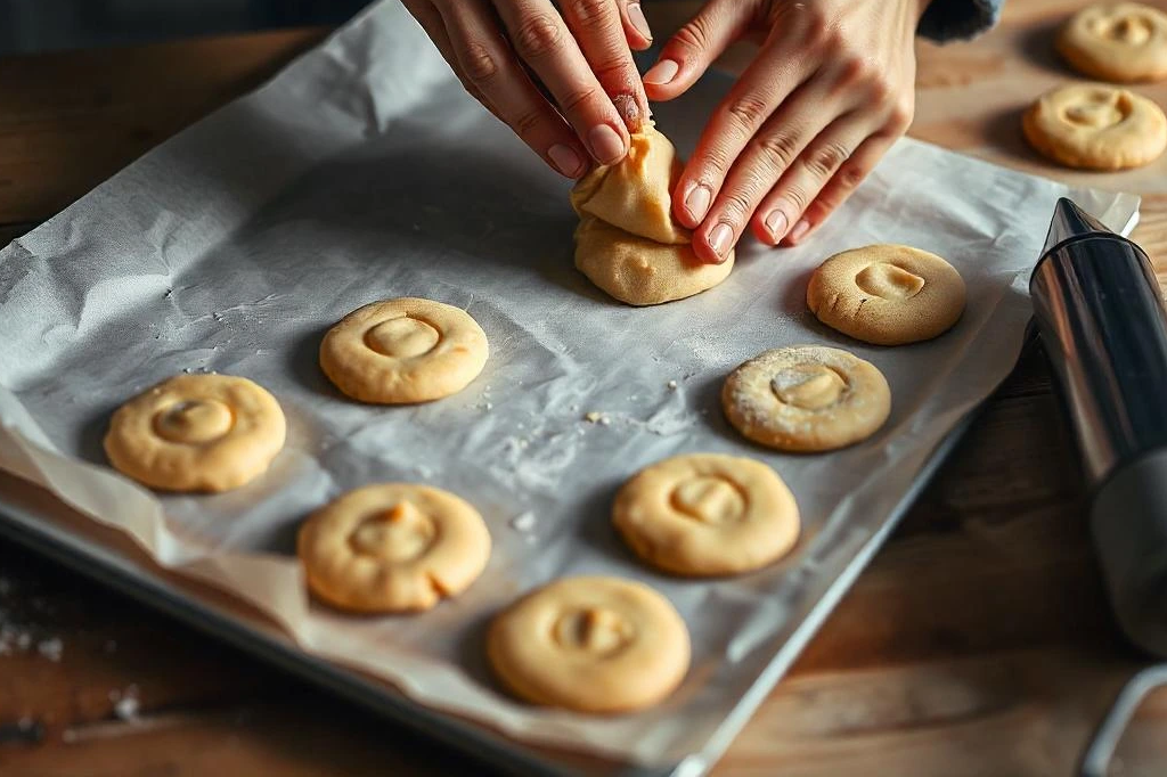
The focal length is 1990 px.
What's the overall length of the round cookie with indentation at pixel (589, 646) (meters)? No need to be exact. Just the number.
0.07
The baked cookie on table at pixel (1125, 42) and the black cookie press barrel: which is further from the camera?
baked cookie on table
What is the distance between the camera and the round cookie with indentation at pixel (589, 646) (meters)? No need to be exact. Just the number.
0.63
